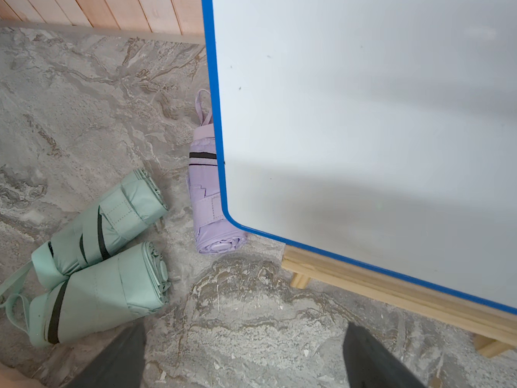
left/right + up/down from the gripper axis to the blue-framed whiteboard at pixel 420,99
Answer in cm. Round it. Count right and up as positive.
[8, 7]

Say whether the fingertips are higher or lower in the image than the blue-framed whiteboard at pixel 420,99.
lower

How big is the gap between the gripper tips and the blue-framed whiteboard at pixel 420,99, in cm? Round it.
13

